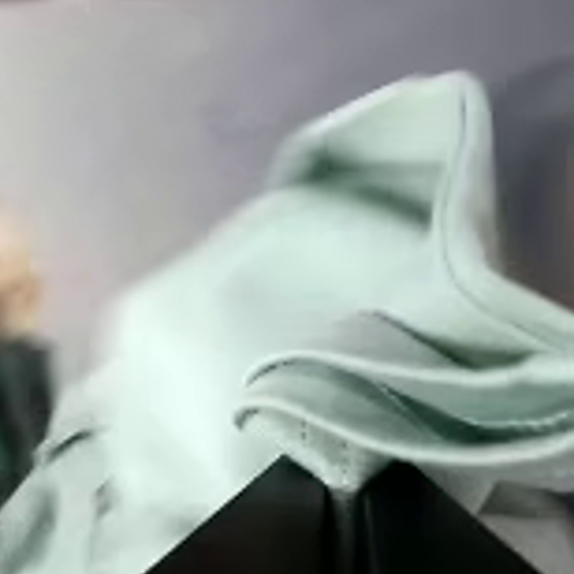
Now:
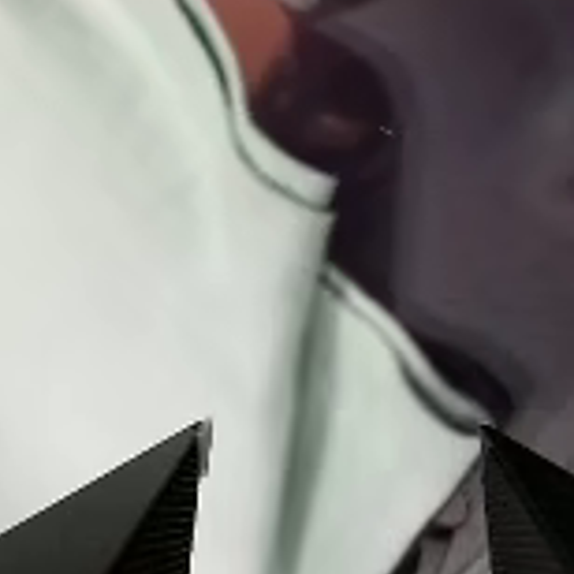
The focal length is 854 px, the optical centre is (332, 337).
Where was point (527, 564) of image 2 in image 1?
on the gripper
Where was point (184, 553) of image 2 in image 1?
on the gripper
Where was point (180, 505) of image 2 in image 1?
on the gripper
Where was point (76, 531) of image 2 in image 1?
on the gripper
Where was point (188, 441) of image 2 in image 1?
on the gripper
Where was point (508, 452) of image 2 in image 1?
on the gripper
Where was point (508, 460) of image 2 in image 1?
on the gripper
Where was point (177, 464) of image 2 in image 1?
on the gripper
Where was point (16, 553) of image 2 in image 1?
on the gripper
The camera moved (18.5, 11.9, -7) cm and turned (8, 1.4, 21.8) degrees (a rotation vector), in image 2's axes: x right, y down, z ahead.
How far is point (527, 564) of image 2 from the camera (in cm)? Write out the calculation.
Match in image 1: it moves with the camera, so can't triangulate
Depth ≈ 16.2 cm
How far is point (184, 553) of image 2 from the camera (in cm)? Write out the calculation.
Match in image 1: it moves with the camera, so can't triangulate
Depth ≈ 18.3 cm
